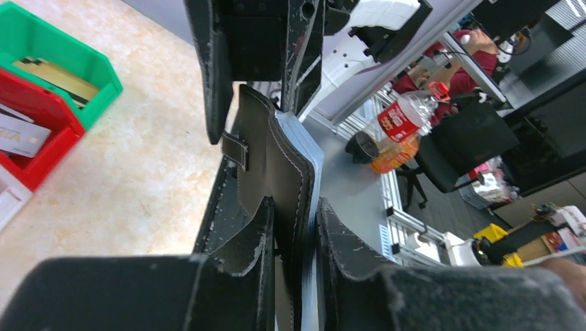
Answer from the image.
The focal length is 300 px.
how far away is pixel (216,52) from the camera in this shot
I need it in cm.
Roughly 17.9 centimetres.

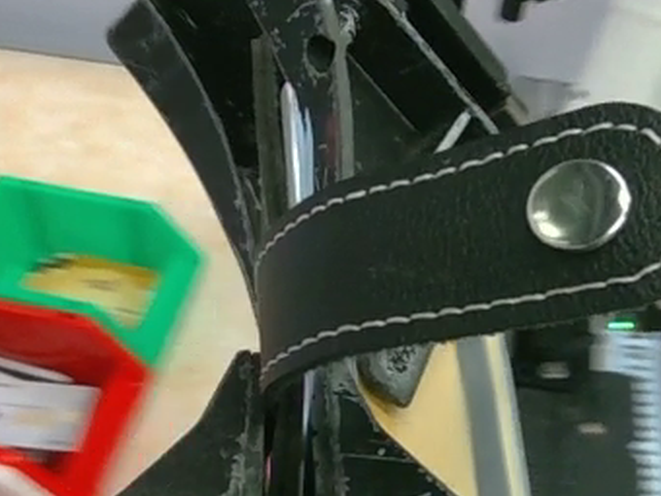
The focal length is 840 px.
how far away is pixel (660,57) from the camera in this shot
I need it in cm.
Roughly 54.5 centimetres.

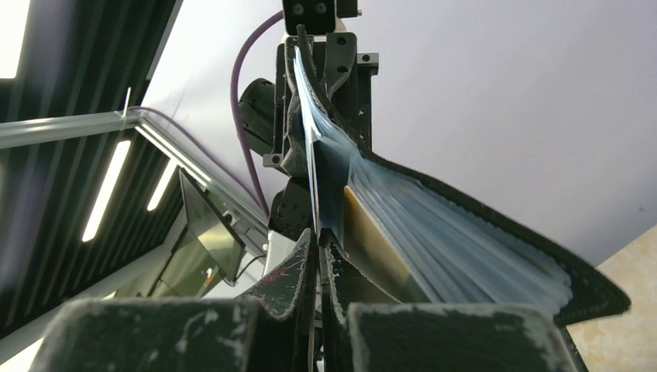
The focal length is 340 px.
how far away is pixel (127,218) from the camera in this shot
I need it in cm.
Roughly 361.4 centimetres.

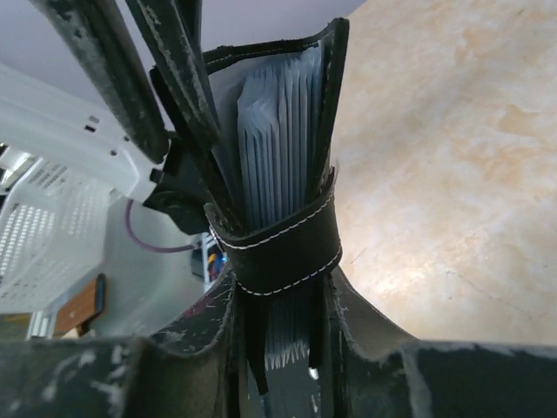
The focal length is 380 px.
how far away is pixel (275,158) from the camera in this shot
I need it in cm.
Roughly 10.0 centimetres.

